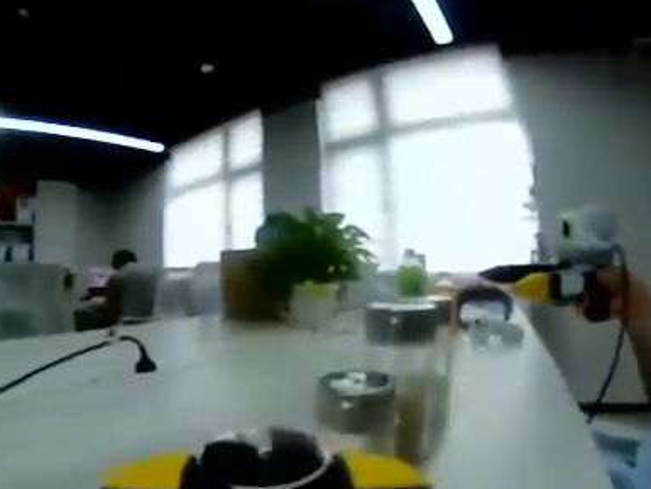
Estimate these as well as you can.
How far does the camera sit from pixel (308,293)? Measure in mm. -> The depth is 1002 mm.
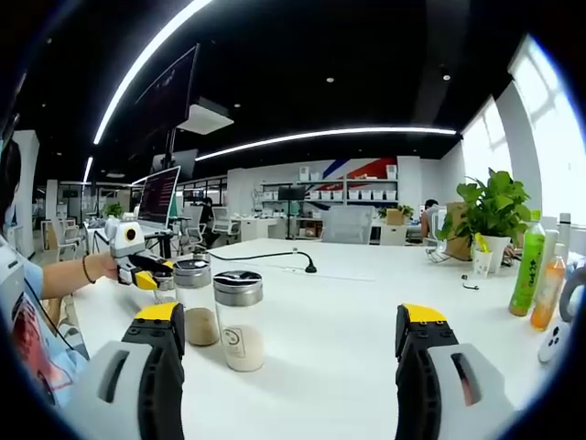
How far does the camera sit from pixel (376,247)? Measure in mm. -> The depth is 973 mm.
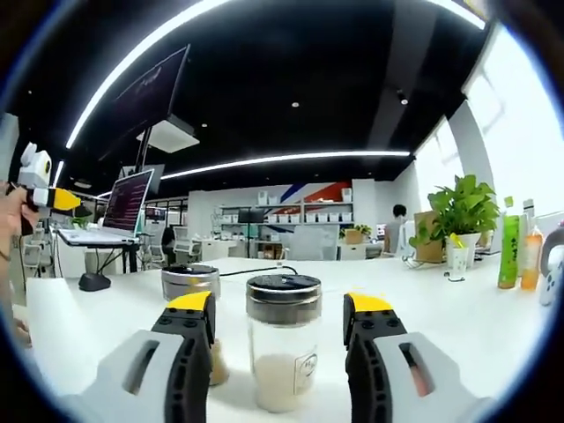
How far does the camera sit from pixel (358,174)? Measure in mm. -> The depth is 5175 mm.
